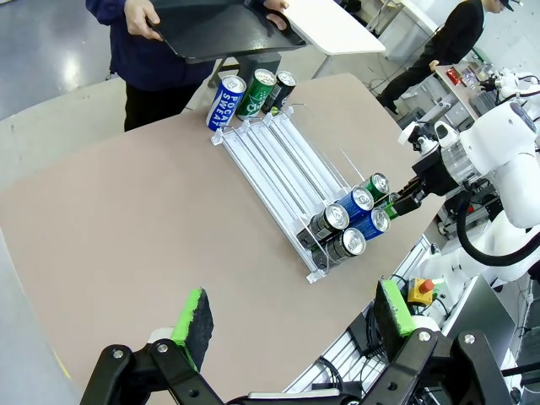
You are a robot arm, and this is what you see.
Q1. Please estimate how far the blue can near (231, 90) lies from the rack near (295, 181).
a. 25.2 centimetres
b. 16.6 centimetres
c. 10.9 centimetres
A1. a

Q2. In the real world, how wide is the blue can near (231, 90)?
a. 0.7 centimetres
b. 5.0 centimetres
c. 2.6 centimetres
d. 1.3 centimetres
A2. b

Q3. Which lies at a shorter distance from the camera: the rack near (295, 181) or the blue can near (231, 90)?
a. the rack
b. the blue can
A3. b

